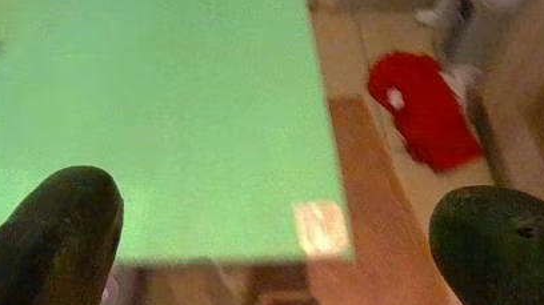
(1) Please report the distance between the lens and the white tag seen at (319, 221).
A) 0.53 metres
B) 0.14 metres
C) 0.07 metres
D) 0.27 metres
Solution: D
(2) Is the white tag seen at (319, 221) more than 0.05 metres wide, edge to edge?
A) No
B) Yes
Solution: A
